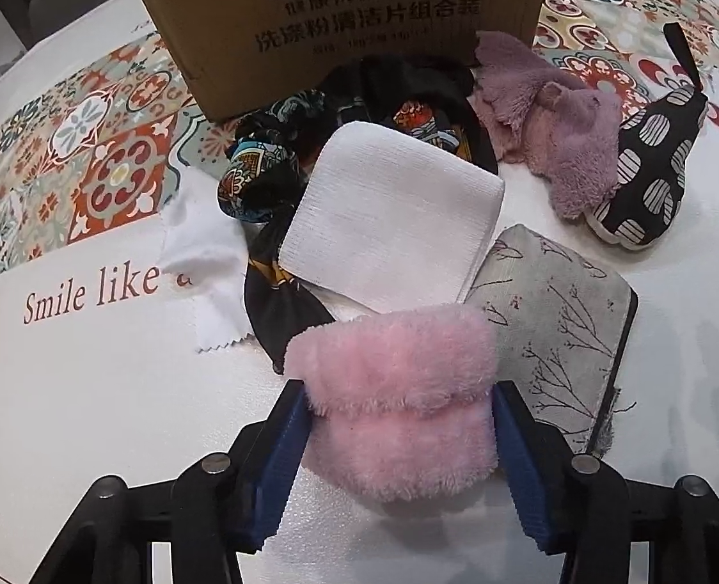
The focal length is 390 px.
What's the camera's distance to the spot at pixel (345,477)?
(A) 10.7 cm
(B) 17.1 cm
A
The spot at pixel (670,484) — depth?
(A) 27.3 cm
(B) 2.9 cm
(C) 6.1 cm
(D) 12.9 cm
D
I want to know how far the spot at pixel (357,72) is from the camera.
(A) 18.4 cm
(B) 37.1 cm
A
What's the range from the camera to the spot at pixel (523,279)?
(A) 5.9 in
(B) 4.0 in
A
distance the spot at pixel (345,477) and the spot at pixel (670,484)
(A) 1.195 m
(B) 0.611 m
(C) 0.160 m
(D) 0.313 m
C
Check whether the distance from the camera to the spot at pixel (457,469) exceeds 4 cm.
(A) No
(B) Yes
B
